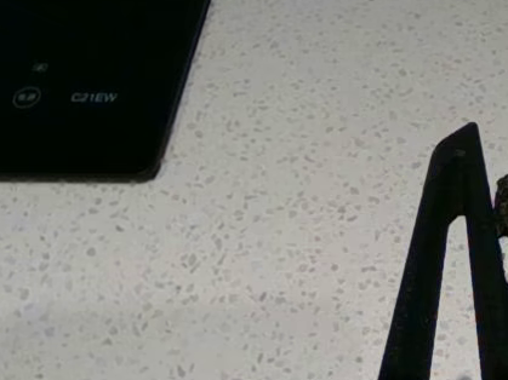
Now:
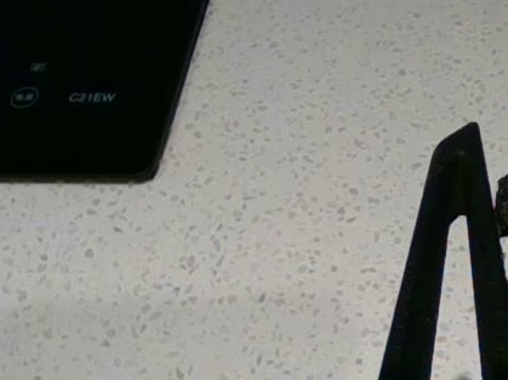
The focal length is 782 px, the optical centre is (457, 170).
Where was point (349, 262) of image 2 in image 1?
[350, 260]
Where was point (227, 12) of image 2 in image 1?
[228, 13]
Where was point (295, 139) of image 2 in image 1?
[296, 139]
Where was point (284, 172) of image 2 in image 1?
[285, 171]
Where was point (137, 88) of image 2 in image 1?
[139, 88]
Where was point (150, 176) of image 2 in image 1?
[152, 175]
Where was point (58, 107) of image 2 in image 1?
[60, 107]
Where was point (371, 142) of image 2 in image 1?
[372, 141]
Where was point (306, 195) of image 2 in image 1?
[306, 194]
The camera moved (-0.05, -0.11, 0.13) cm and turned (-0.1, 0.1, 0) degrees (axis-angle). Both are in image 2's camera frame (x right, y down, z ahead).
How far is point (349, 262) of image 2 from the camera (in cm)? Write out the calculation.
Same point in image 1: (350, 260)
Lens distortion: small
Without the rotation = (350, 260) rotated by (0.1, -0.1, 0) degrees = (349, 259)
Shift in y = 259 - 262 = -3 px, too small to triangulate
Depth ≈ 30.0 cm
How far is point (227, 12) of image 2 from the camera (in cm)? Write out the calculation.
Same point in image 1: (228, 13)
Lens distortion: small
Without the rotation = (228, 13) rotated by (0.1, -0.1, 0) degrees = (226, 11)
Shift in x = 226 - 227 = -1 px, too small to triangulate
Depth ≈ 38.0 cm
